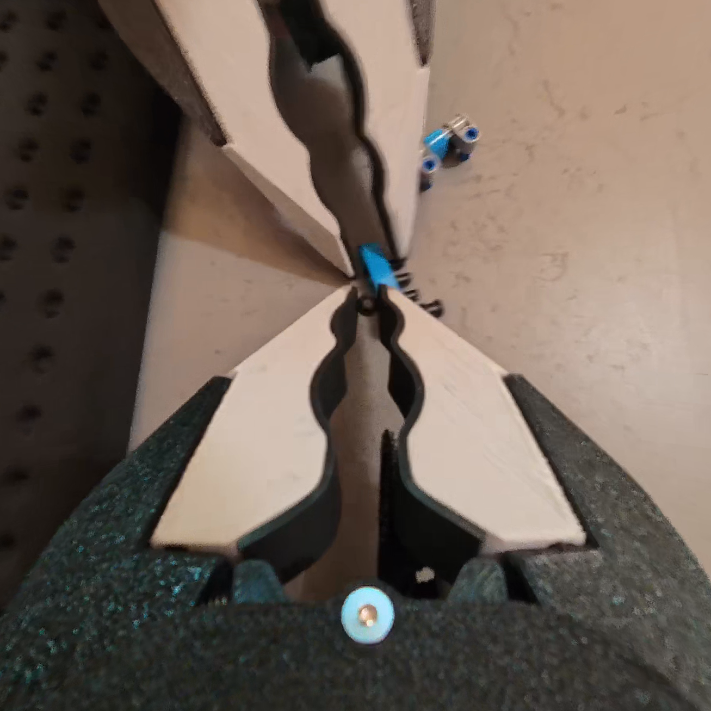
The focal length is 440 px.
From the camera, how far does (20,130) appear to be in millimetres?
183

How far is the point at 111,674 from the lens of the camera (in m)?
0.050

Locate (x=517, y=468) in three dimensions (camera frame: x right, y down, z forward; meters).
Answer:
(0.028, 0.019, 0.074)

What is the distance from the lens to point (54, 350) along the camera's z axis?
6.58 inches

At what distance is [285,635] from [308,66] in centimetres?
21.3

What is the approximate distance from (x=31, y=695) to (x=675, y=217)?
0.223 metres

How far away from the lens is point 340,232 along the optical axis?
154mm

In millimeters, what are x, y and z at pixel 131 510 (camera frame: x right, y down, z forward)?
(-34, 23, 70)

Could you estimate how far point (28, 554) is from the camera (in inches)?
6.15

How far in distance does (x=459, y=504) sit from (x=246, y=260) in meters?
0.147

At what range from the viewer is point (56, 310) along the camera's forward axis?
0.557ft

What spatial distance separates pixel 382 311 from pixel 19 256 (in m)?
0.149

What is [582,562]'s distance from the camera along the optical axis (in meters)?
0.061

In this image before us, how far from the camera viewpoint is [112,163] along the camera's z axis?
179mm

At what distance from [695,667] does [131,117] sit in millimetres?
231

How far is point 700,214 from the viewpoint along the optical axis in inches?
6.62

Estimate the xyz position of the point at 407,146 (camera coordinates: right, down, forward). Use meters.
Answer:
(0.018, -0.070, 0.142)

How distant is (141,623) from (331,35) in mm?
147
